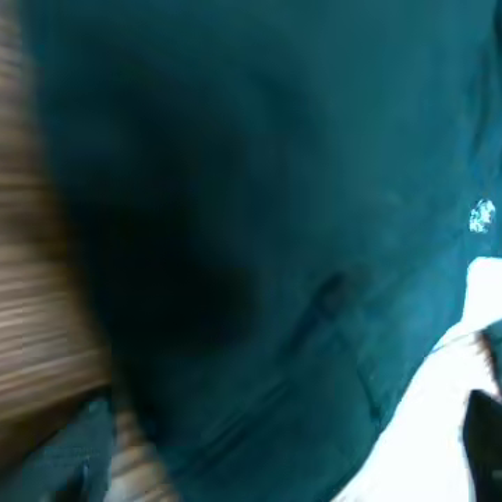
Question: left/right + up/down from the gripper axis to the black cloth seen at <304, 209>
Answer: 5 mm right; 23 mm up.

Question: Find the depth of the black cloth seen at <304, 209>.
Answer: 138 mm.

